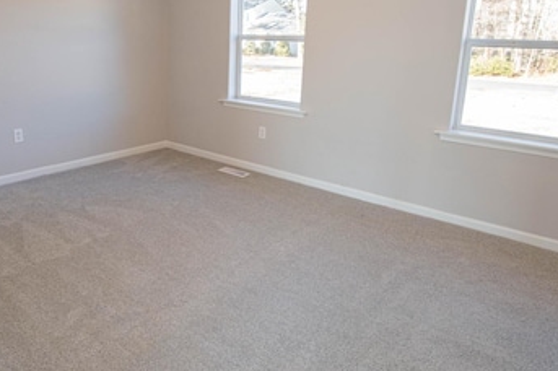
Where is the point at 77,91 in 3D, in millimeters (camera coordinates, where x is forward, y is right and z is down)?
(3975, -2076, -959)

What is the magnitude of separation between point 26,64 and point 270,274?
115 inches

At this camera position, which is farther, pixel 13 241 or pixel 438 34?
pixel 438 34

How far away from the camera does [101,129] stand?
433cm

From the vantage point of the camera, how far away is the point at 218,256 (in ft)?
9.05

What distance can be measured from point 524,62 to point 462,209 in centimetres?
114

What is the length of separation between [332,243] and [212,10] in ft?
9.23

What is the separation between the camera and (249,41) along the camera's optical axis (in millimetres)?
4293

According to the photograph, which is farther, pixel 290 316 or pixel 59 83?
pixel 59 83

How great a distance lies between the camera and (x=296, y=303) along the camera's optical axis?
2.38 metres

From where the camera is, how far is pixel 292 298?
241 cm

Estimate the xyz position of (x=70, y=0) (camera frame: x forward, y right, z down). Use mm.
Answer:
(3630, -2016, -1782)

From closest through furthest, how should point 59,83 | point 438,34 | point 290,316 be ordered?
point 290,316
point 438,34
point 59,83

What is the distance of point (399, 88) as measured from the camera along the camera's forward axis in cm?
346

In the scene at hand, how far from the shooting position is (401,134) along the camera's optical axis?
3554 millimetres

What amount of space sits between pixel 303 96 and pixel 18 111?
267 cm

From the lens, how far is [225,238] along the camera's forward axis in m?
2.99

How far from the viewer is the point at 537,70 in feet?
9.99

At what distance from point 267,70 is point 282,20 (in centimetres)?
53

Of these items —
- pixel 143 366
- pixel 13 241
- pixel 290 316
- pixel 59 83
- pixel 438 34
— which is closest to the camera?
pixel 143 366

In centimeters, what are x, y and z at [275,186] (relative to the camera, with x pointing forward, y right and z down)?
(409, -6, -2)

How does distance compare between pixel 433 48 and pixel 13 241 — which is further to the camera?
pixel 433 48

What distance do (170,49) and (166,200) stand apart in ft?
7.19
